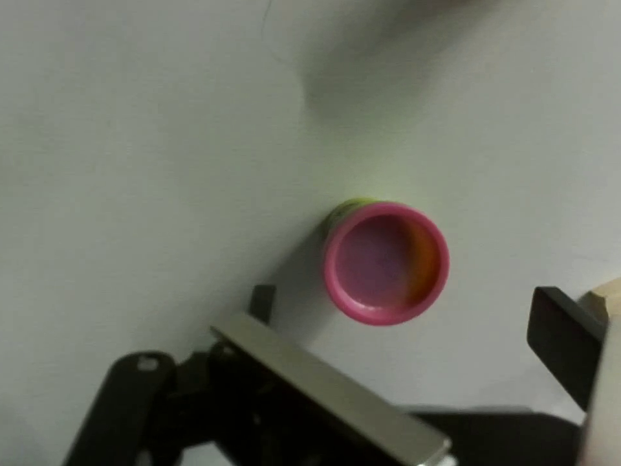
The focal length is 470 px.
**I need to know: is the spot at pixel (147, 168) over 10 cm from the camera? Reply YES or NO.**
YES

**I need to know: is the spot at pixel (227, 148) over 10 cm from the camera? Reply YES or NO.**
YES

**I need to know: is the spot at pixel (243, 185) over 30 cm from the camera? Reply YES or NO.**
NO

